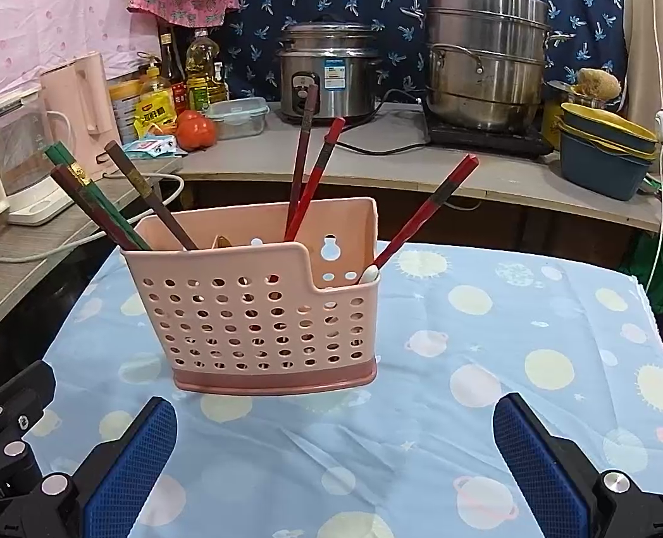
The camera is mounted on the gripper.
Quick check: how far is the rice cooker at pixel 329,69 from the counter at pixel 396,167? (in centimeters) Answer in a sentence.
distance from the rice cooker at pixel 329,69 to the counter at pixel 396,167 is roughly 33.6 centimeters

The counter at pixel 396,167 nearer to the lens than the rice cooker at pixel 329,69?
yes

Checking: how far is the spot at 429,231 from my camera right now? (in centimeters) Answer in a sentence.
The spot at 429,231 has a depth from the camera of 76.6 centimeters.

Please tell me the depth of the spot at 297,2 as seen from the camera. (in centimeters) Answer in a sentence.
Looking through the camera, the spot at 297,2 is about 97.7 centimeters away.

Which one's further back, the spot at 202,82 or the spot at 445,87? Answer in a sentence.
Depth comparison of the spot at 202,82 and the spot at 445,87: the farther is the spot at 202,82.

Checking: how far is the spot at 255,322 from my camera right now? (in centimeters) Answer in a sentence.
Relative to the camera, the spot at 255,322 sits at a depth of 28.1 centimeters.

